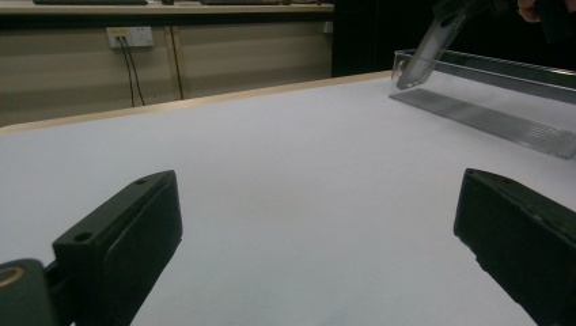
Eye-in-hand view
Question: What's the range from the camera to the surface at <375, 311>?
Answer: Close to 16.6cm.

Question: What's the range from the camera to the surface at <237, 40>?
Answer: Close to 151.1cm.

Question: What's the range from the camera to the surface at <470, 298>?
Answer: Close to 17.4cm.

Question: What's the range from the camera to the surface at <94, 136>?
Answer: Close to 33.9cm.

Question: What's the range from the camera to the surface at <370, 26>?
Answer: Close to 138.9cm.

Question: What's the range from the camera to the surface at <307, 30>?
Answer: Close to 170.0cm.

